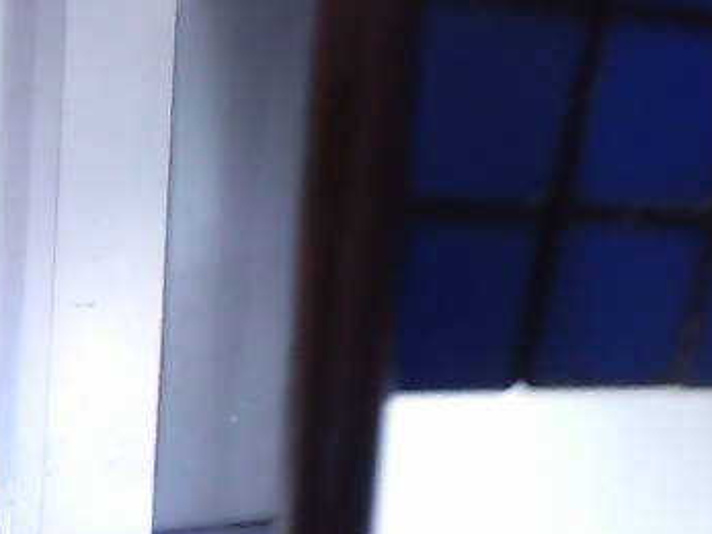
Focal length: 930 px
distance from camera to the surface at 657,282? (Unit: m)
0.100 m.
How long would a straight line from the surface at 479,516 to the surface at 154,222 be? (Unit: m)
0.462 m.
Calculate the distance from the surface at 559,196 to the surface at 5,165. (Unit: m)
0.556 m.
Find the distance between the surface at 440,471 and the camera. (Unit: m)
0.209 m.
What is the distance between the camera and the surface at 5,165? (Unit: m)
0.593 m.
